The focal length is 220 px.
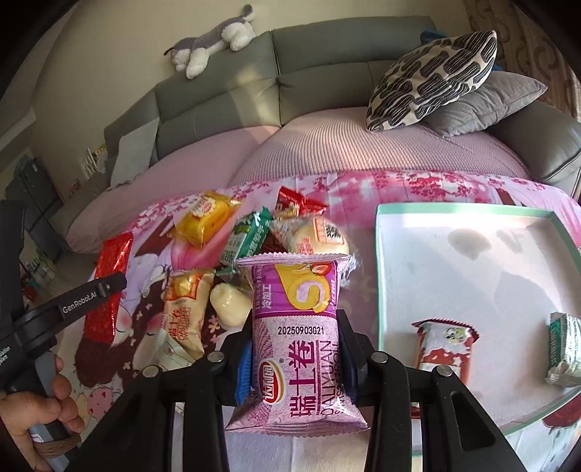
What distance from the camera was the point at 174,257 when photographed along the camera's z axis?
29.5 centimetres

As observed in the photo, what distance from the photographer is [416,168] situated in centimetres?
34.0

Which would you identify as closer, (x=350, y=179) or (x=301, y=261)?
(x=301, y=261)

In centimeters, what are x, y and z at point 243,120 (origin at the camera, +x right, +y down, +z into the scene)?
(-22.4, -59.1, 82.6)

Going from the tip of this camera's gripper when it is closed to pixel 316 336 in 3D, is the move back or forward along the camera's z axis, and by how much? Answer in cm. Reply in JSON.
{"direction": "back", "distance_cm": 4.2}

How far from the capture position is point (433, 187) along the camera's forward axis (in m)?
0.268

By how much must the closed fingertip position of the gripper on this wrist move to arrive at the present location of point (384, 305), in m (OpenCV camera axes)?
(0.077, 0.006, 0.051)

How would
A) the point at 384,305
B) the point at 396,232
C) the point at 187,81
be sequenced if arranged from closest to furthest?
the point at 384,305, the point at 396,232, the point at 187,81

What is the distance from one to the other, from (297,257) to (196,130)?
109.9 cm

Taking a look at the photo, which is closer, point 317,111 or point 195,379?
point 195,379

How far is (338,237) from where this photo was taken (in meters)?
0.196

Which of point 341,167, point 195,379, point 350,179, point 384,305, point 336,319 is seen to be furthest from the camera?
point 341,167

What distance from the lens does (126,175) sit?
940 mm

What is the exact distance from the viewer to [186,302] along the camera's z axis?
0.199 m

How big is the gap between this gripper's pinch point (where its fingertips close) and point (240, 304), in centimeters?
8.7

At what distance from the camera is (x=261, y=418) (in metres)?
0.071

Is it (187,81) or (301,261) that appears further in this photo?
(187,81)

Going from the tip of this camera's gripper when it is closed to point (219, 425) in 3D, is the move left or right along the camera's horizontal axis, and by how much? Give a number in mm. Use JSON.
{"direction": "left", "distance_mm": 22}

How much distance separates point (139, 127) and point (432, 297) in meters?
1.564

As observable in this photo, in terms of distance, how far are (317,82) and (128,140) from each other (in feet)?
3.802

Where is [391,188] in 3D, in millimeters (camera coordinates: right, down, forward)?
(138, -96, 287)

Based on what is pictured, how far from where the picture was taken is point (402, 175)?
30.4 cm

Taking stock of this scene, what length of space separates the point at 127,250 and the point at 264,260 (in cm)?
18.0

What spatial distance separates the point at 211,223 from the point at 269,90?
834 millimetres

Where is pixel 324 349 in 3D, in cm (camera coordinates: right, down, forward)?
(1.2, 3.8, 8.5)

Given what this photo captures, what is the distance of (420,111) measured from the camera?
353mm

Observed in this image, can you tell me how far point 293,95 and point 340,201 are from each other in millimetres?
751
